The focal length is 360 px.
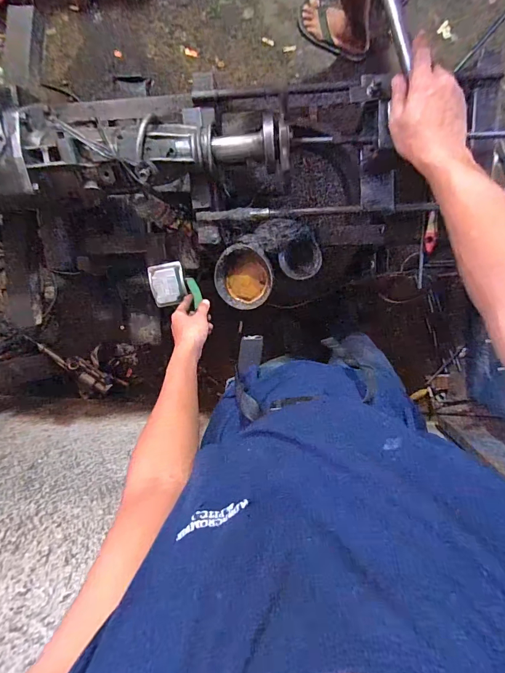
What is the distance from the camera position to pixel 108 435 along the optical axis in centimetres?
121.1

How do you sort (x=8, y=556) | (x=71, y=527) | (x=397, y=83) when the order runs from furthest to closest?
(x=71, y=527) > (x=8, y=556) > (x=397, y=83)

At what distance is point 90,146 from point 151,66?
985 millimetres

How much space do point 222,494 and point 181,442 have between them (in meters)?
0.18

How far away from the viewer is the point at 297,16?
1226 millimetres

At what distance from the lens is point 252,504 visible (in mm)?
256

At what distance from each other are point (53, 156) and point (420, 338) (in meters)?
1.26

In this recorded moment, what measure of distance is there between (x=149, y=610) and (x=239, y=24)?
1629 millimetres

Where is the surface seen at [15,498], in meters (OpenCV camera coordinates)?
(-0.579, 0.396, 0.872)

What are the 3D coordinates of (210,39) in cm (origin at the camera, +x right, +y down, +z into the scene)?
(-14.8, -104.3, 125.3)

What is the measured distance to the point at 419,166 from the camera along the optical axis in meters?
0.41

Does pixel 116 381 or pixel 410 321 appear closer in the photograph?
pixel 410 321

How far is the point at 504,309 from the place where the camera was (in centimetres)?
29.5

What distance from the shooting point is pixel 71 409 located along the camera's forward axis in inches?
57.57

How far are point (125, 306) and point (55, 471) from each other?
54.4 cm

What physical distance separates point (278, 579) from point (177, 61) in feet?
5.21

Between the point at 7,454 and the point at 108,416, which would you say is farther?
the point at 108,416

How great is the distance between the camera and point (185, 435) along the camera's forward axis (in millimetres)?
468

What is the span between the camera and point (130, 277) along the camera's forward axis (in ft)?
3.88

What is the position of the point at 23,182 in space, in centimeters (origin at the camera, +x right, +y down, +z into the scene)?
(-37.9, -25.5, 59.1)

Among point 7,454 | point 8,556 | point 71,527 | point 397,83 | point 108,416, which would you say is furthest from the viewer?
point 108,416

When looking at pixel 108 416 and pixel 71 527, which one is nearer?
pixel 71 527

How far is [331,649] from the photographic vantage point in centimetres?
16.6
